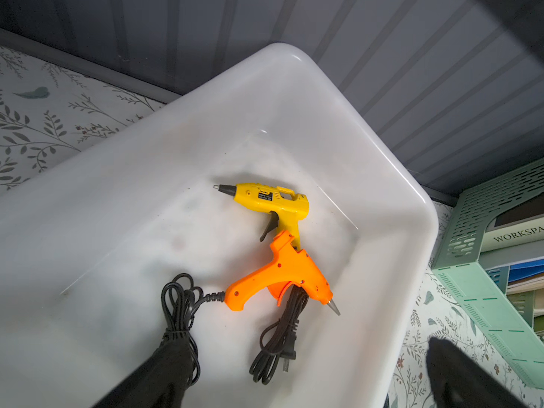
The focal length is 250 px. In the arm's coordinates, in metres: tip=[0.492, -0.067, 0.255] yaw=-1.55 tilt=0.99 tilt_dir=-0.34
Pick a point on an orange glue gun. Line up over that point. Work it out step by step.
Orange glue gun: pixel (280, 273)
Going straight down, the gripper lands at: (209, 339)
Error right in the picture ≈ 0.064 m
Error up in the picture ≈ 0.067 m
Picture right, in the arm's axes = (cos(yaw), sin(yaw)) = (cos(-1.55), sin(-1.55)) = (0.021, -1.000)
Picture up, in the arm's axes = (-sin(yaw), cos(yaw)) = (1.000, 0.021)
Move = error right × picture right + error up × picture up = 0.064 × (0.021, -1.000) + 0.067 × (1.000, 0.021) = (0.068, -0.063) m
Target = tip + move = (0.492, -0.067) + (0.068, -0.063) = (0.560, -0.130) m
Distance to move = √(0.068² + (-0.063)²) = 0.093 m
Already lined up (within 0.02 m)? 0.093 ≥ 0.02, so no
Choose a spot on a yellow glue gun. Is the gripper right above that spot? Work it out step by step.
Yellow glue gun: pixel (276, 198)
Going straight down, the gripper lands at: (209, 339)
Error right in the picture ≈ 0.058 m
Error up in the picture ≈ 0.162 m
Picture right, in the arm's axes = (cos(yaw), sin(yaw)) = (cos(-1.55), sin(-1.55)) = (0.021, -1.000)
Picture up, in the arm's axes = (-sin(yaw), cos(yaw)) = (1.000, 0.021)
Move = error right × picture right + error up × picture up = 0.058 × (0.021, -1.000) + 0.162 × (1.000, 0.021) = (0.163, -0.055) m
Target = tip + move = (0.492, -0.067) + (0.163, -0.055) = (0.655, -0.122) m
Distance to move = √(0.163² + (-0.055)²) = 0.172 m
Lined up (within 0.02 m)? 0.172 ≥ 0.02, so no
